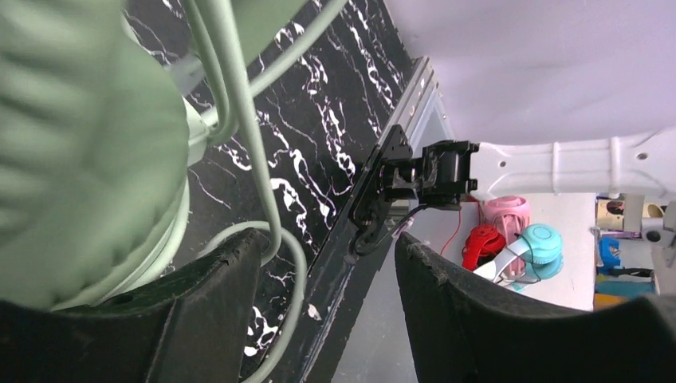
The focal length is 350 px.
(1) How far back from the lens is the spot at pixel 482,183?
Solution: Around 413 millimeters
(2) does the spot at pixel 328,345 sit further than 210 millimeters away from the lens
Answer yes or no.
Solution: Yes
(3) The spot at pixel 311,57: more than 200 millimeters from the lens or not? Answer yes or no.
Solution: Yes
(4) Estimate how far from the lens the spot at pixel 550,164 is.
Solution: Around 373 millimeters
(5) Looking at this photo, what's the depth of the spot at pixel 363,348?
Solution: Around 490 millimeters
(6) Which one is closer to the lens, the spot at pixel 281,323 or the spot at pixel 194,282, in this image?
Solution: The spot at pixel 194,282
